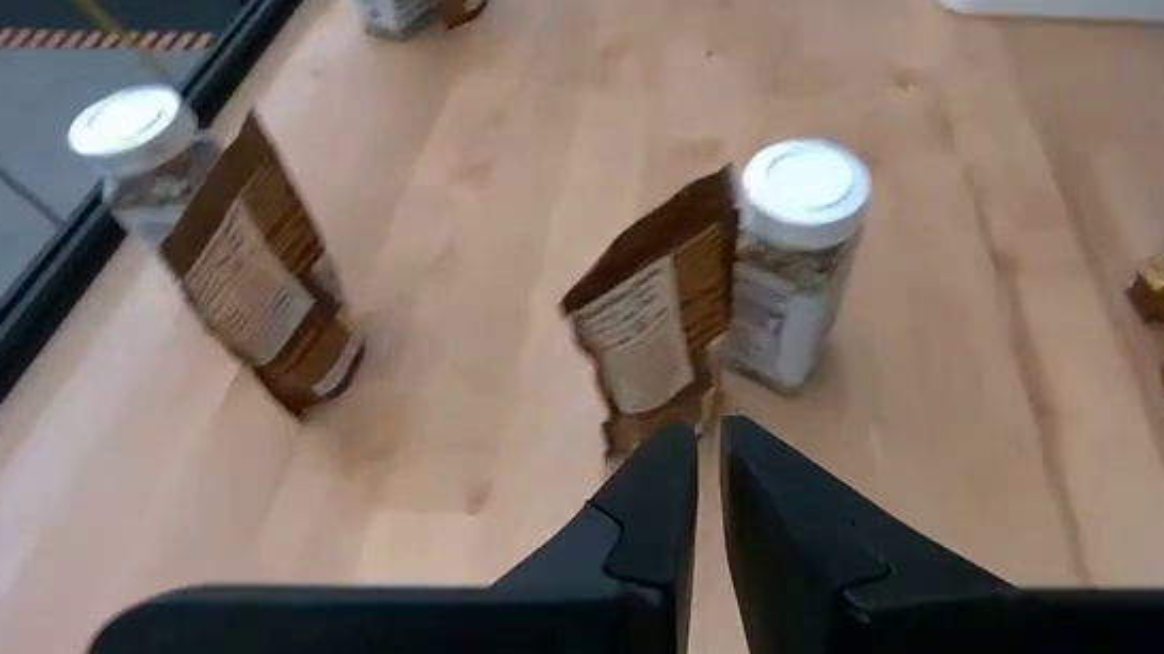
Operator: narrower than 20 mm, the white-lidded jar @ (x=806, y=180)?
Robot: Nope
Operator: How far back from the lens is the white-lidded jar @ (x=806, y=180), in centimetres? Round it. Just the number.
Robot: 24
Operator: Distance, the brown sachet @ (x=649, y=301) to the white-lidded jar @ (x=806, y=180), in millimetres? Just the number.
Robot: 71
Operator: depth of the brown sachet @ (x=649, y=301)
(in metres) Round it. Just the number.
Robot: 0.23
